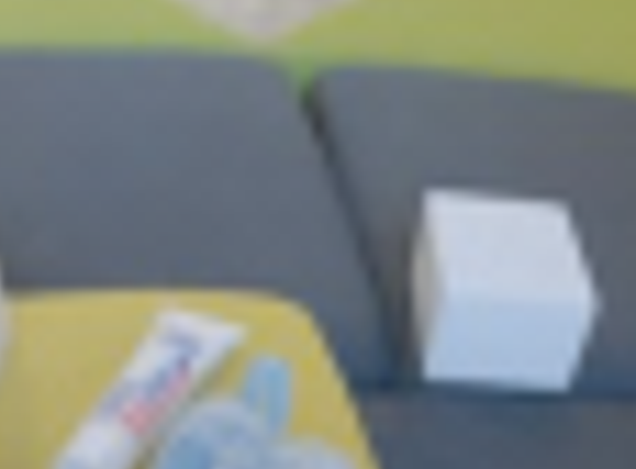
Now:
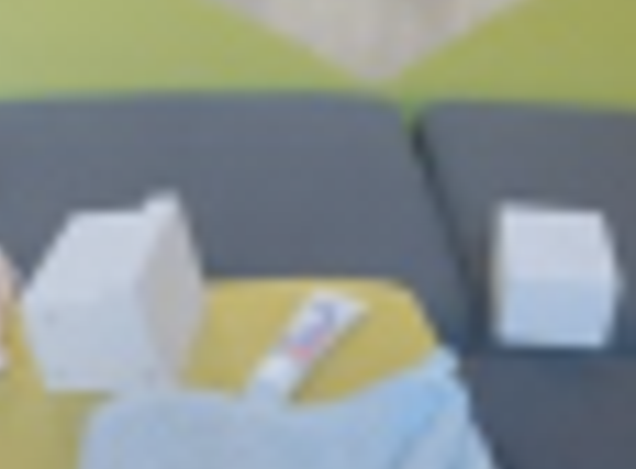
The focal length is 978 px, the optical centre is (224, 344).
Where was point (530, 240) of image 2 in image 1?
[470, 239]
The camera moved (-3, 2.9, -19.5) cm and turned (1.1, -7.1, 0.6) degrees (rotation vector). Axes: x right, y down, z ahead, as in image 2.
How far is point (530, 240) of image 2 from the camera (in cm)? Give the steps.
In image 1: (470, 239)
Lens distortion: too large to triangulate
Depth ≈ 67.8 cm
